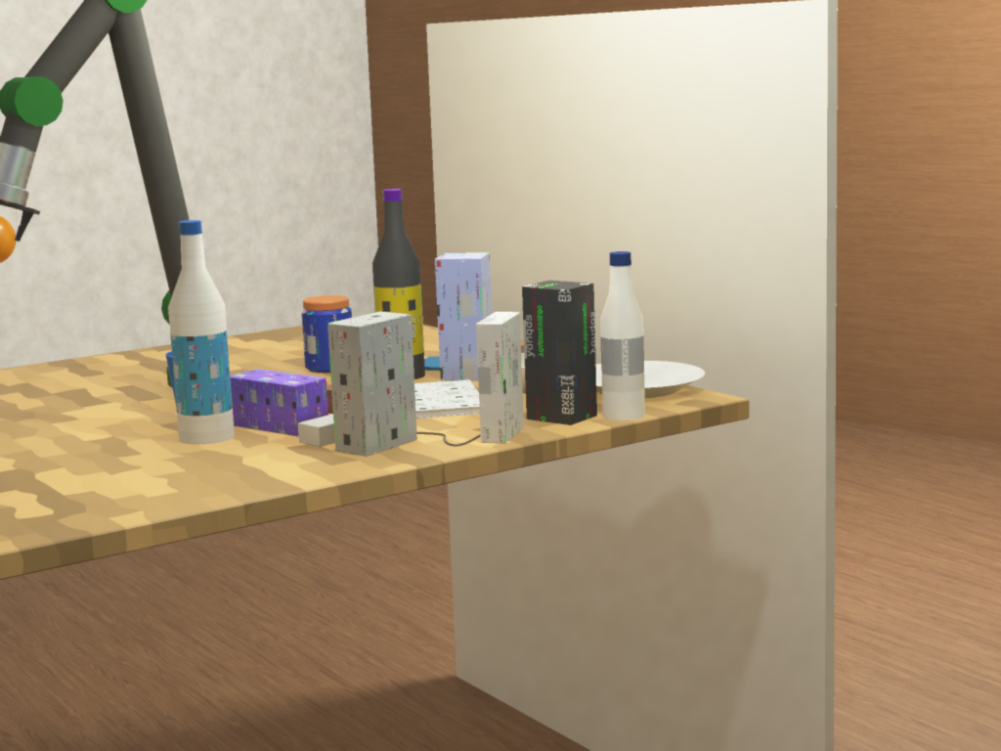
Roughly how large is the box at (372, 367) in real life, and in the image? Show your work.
Physical span ~ 18.1 cm
Opposite edges: (369, 314), (377, 452)
Span in pixels = sqrt((377 - 369)**2 + (452 - 314)**2) = 138 px
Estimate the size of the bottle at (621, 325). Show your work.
Physical span ~ 23.4 cm
Opposite edges: (620, 251), (623, 419)
Span in pixels = sqrt((623 - 620)**2 + (419 - 251)**2) = 168 px
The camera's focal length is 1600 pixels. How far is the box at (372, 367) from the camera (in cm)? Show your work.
Distance = focal length * physical span / span in pixels = 1600 * 18.1 / 138 = 209.9 cm
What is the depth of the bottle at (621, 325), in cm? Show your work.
Distance = focal length * physical span / span in pixels = 1600 * 23.4 / 168 = 222.9 cm
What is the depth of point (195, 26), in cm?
620.0
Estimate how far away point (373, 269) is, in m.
2.533
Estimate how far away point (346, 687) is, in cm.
341.1
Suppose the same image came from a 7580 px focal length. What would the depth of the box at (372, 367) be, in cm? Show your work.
Distance = focal length * physical span / span in pixels = 7580 * 18.1 / 138 = 994.2 cm
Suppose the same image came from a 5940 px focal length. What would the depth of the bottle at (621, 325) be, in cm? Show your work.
Distance = focal length * physical span / span in pixels = 5940 * 23.4 / 168 = 827.4 cm
